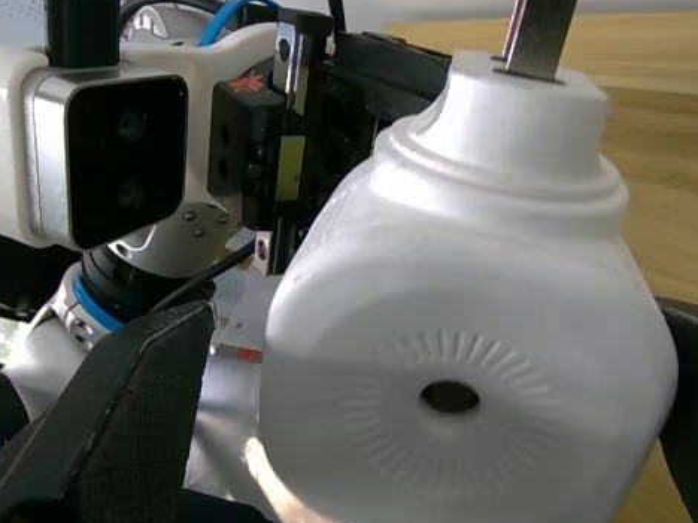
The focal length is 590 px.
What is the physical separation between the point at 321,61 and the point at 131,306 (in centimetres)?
17.9

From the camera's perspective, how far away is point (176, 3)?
24.8 cm

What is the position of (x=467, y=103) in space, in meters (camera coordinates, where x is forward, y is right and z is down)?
(0.073, 0.015, -0.020)

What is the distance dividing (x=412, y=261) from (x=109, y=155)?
0.10 metres

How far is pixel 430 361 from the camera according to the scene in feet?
0.27

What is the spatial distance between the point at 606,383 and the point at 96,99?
120 mm

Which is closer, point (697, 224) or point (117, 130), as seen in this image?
point (117, 130)

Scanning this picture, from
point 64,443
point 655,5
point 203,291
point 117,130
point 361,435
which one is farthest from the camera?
point 655,5

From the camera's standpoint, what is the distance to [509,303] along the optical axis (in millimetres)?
73

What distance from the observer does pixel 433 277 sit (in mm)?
73

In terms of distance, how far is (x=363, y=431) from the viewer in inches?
3.50

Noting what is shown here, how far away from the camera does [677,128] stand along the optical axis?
1.167 feet

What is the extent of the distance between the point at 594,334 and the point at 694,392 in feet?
0.07

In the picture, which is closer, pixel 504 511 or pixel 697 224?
pixel 504 511

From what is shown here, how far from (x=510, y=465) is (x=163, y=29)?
21.9 centimetres

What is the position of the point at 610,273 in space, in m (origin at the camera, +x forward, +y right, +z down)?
(0.074, 0.034, 0.002)

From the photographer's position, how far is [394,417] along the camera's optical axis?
8.7 cm

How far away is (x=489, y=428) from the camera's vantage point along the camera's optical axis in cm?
8.5

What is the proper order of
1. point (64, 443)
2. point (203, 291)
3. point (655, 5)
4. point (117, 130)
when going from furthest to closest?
point (655, 5) > point (203, 291) > point (117, 130) > point (64, 443)

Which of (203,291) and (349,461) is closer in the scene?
(349,461)

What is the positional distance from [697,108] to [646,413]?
344 millimetres

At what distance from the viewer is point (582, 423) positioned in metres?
0.08

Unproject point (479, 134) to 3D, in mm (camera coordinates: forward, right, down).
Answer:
(73, 17, -16)
